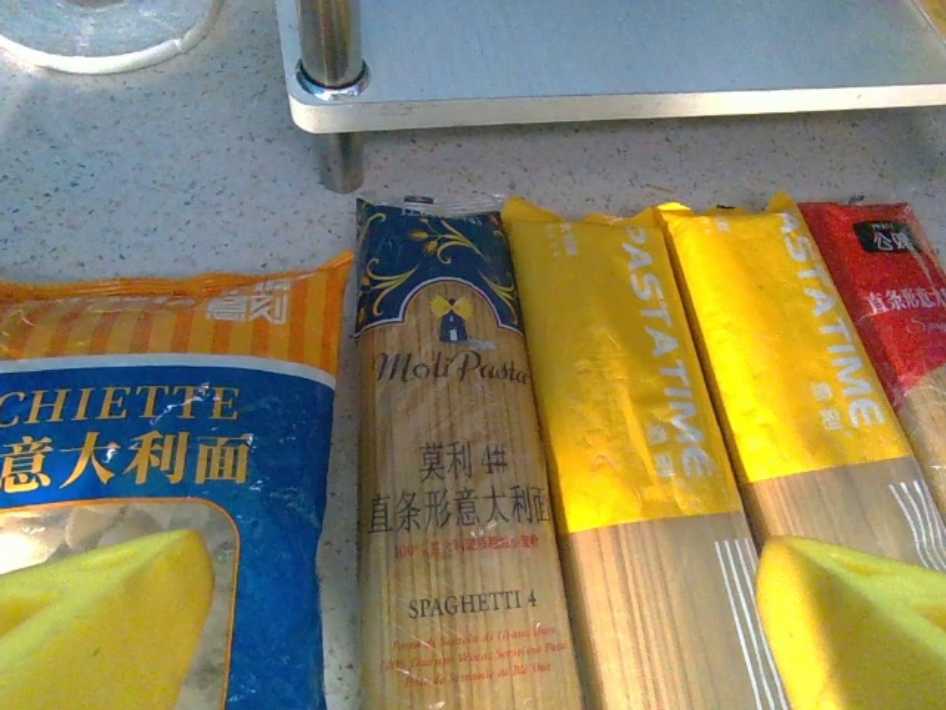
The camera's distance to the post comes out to 9.3in.
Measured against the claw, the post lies left.
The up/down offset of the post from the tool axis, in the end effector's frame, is 2.7in up.
